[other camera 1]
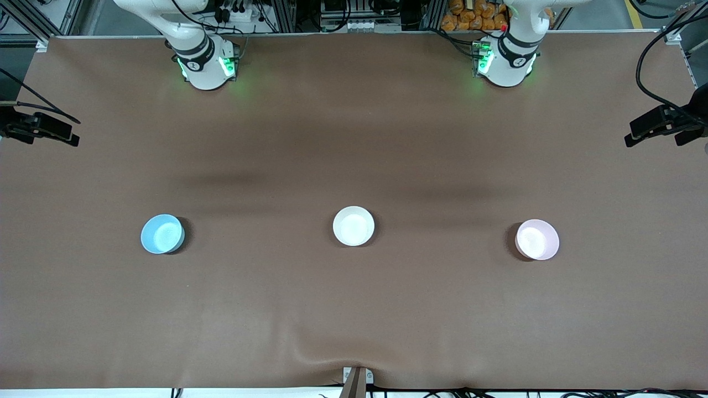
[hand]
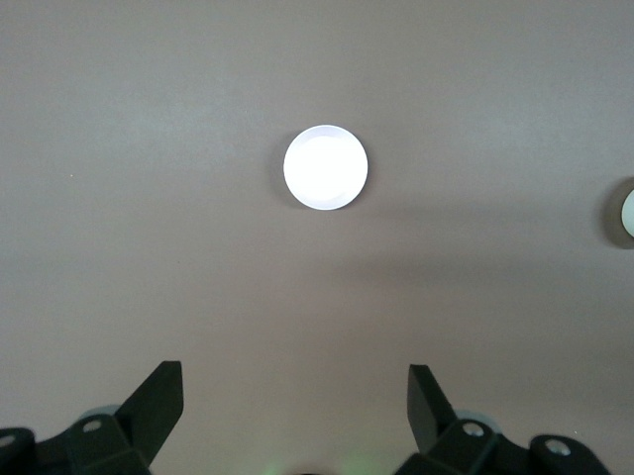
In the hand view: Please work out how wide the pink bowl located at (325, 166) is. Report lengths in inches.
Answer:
5.0
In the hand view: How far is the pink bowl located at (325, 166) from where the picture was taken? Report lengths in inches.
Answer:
23.0
